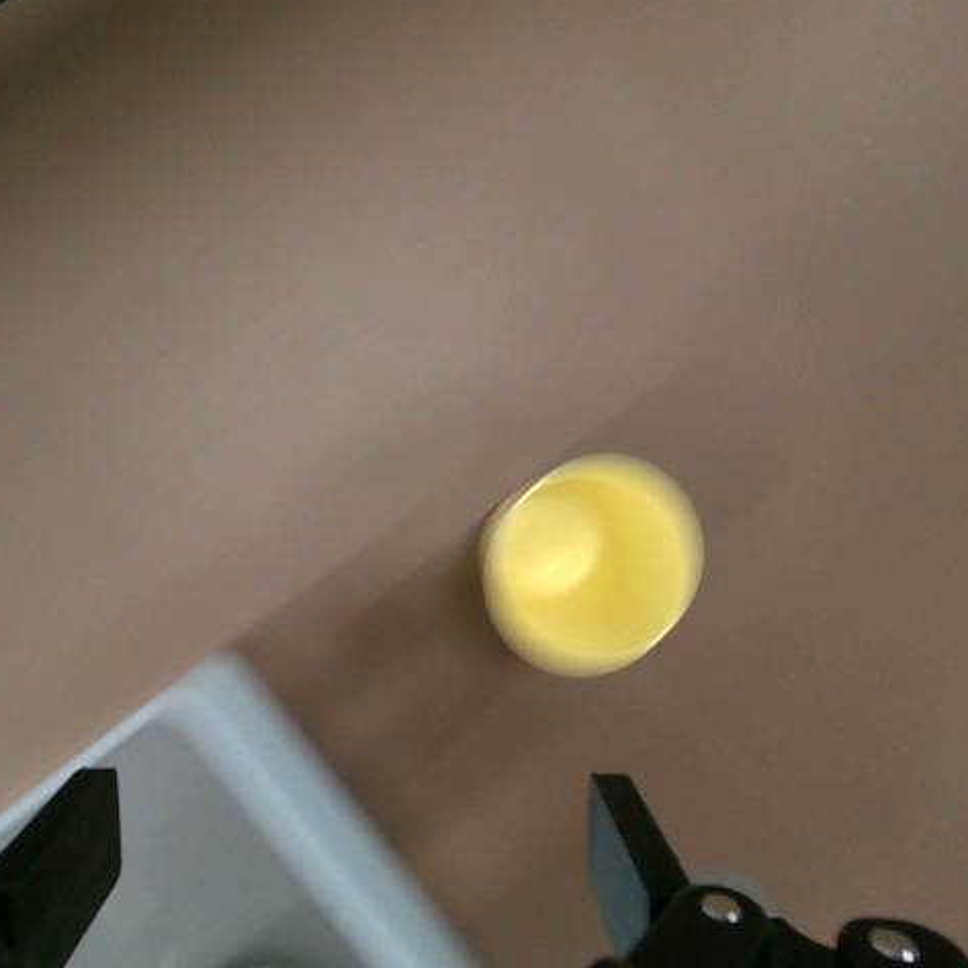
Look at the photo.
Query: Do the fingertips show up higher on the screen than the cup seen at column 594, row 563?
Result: No.
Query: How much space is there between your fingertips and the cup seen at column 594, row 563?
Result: Distance is 234 millimeters.
